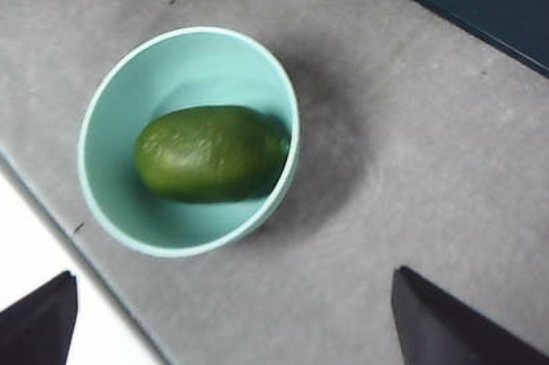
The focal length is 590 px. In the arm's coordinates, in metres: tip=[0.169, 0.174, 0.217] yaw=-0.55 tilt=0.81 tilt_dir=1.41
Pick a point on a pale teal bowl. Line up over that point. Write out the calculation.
Pale teal bowl: pixel (189, 66)
Going straight down, the gripper lands at: (379, 339)
Error right in the image ~ -0.089 m
Error up in the image ~ 0.145 m
Image right, in the arm's axes = (cos(yaw), sin(yaw)) = (cos(-0.55), sin(-0.55)) = (0.853, -0.523)
Image up, in the arm's axes = (-sin(yaw), cos(yaw)) = (0.523, 0.853)
Move = error right * image right + error up * image up = -0.089 * (0.853, -0.523) + 0.145 * (0.523, 0.853) = (0.000, 0.170) m
Target = tip + move = (0.169, 0.174) + (0.000, 0.170) = (0.169, 0.344) m
Distance to move = sqrt(0.000**2 + 0.170**2) = 0.170 m
Lined up before the move (within 0.02 m)? 0.170 >= 0.02, so no
